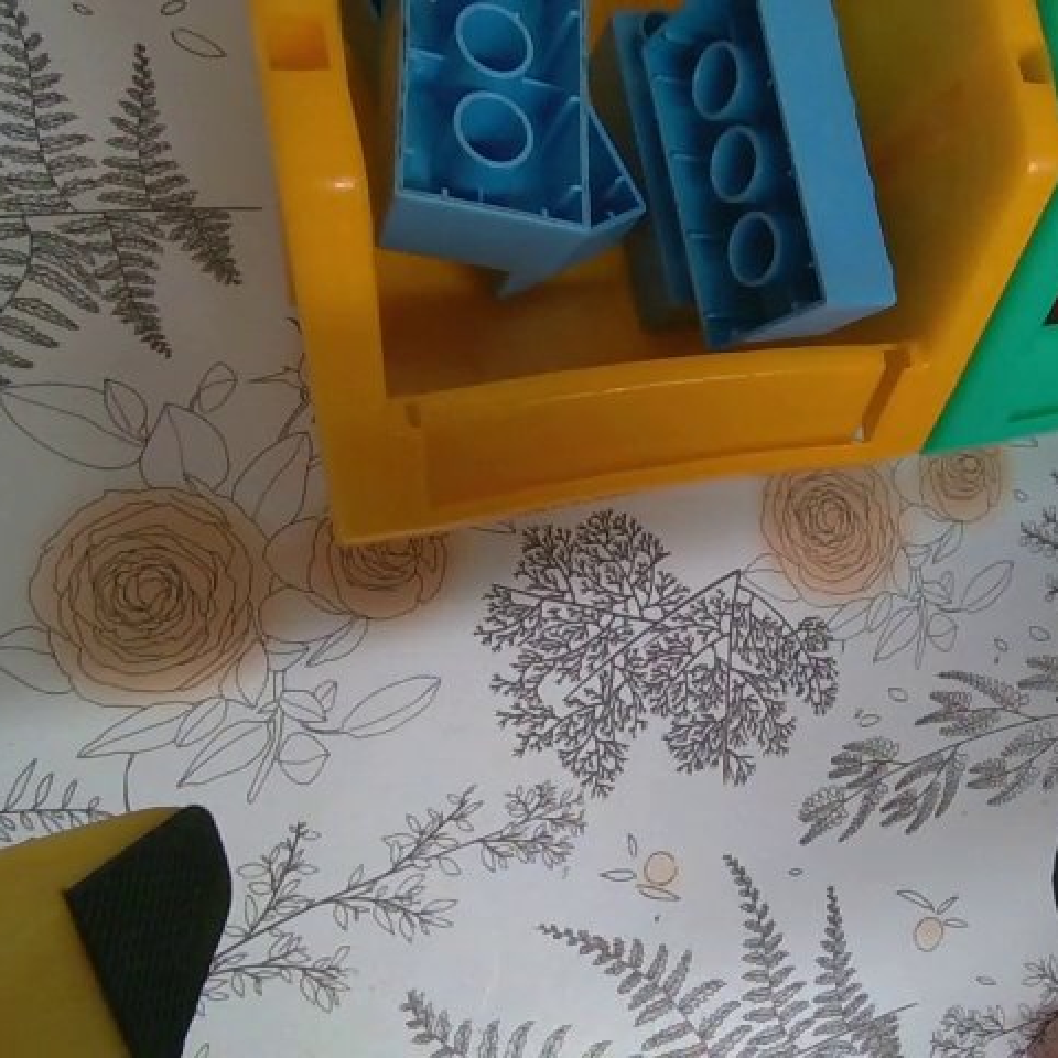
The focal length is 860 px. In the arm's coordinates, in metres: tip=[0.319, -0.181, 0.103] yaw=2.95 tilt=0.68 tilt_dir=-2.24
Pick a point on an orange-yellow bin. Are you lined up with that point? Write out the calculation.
Orange-yellow bin: at (470, 406)
Going straight down, the gripper lands at: (486, 756)
Gap right in the picture ≈ -0.012 m
Gap up in the picture ≈ 0.060 m
Picture right, in the arm's axes = (cos(yaw), sin(yaw)) = (cos(2.95), sin(2.95)) = (-0.982, 0.190)
Picture up, in the arm's axes = (-sin(yaw), cos(yaw)) = (-0.190, -0.982)
Move = gap right × picture right + gap up × picture up = -0.012 × (-0.982, 0.190) + 0.060 × (-0.190, -0.982) = (0.000, -0.061) m
Target = tip + move = (0.319, -0.181) + (0.000, -0.061) = (0.319, -0.242) m
Length of the move = √(0.000² + (-0.061)²) = 0.061 m
Lined up (within 0.02 m)? 0.061 ≥ 0.02, so no
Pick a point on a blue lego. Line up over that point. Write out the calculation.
Blue lego: at (750, 82)
Going straight down, the gripper lands at: (486, 756)
Gap right in the picture ≈ 0.036 m
Gap up in the picture ≈ 0.121 m
Picture right, in the arm's axes = (cos(yaw), sin(yaw)) = (cos(2.95), sin(2.95)) = (-0.982, 0.190)
Picture up, in the arm's axes = (-sin(yaw), cos(yaw)) = (-0.190, -0.982)
Move = gap right × picture right + gap up × picture up = 0.036 × (-0.982, 0.190) + 0.121 × (-0.190, -0.982) = (-0.058, -0.112) m
Target = tip + move = (0.319, -0.181) + (-0.058, -0.112) = (0.261, -0.293) m
Length of the move = √((-0.058)² + (-0.112)²) = 0.126 m
Lined up before moving (within 0.02 m)? 0.126 ≥ 0.02, so no
